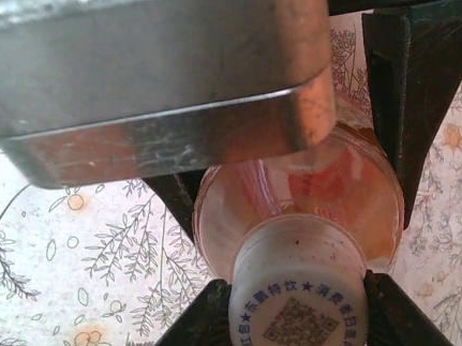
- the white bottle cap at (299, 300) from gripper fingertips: 1.3 centimeters.
